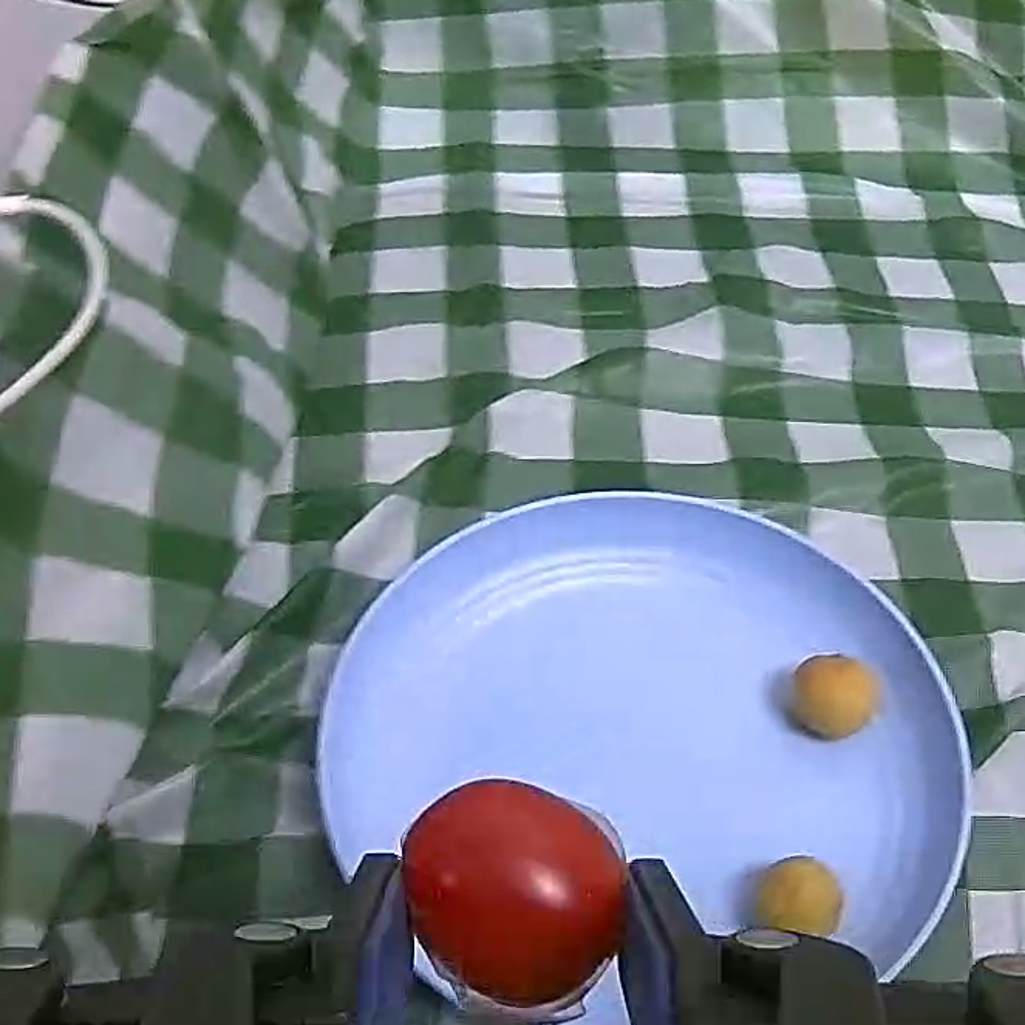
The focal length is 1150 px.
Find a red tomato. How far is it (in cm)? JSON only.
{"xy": [517, 888], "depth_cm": 13.7}
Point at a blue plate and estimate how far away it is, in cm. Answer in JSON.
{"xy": [602, 651], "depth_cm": 38.1}
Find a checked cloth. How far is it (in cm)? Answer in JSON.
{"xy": [679, 37], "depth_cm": 55.8}
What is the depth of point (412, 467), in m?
0.44
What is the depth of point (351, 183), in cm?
54.3
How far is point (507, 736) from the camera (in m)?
0.36
